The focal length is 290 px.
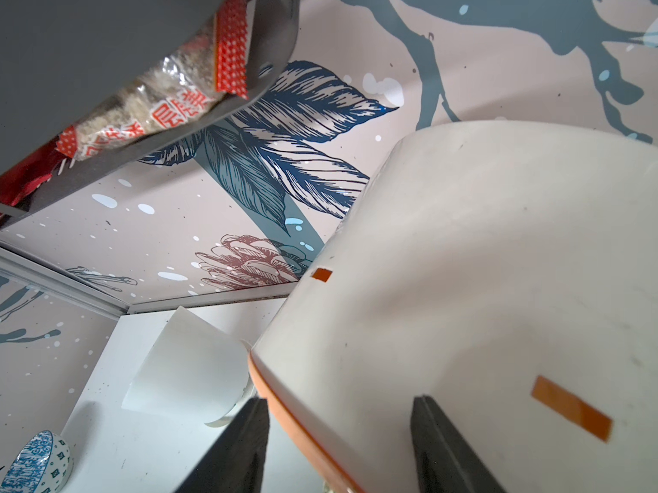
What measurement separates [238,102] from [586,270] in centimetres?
14.6

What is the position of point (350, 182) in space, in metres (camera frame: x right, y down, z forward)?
(0.028, -0.075, 0.363)

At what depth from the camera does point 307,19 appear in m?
0.24

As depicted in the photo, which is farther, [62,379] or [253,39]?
[62,379]

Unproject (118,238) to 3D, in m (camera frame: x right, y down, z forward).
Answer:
(-0.380, -0.014, 0.535)

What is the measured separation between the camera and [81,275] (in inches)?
26.69

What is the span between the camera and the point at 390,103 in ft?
0.92

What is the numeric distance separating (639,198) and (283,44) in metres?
0.15

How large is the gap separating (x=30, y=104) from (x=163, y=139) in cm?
3.9

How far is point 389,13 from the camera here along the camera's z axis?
0.736ft

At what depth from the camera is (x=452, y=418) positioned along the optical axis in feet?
0.34

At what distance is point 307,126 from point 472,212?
8.54 inches

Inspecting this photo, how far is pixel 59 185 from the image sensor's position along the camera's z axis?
167 millimetres

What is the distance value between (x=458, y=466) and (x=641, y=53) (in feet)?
1.06

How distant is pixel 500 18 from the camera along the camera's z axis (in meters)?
0.22

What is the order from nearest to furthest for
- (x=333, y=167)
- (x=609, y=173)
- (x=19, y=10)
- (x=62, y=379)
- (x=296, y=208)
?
(x=19, y=10)
(x=609, y=173)
(x=333, y=167)
(x=296, y=208)
(x=62, y=379)

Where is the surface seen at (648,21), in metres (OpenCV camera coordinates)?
(0.234, -0.154, 0.204)

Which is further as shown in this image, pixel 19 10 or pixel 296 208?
pixel 296 208

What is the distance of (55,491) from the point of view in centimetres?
49.2

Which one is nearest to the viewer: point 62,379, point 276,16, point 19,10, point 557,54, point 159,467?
point 19,10

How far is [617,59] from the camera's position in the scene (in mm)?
224

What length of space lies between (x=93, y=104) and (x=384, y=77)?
0.752ft

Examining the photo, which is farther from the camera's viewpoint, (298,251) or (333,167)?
(298,251)
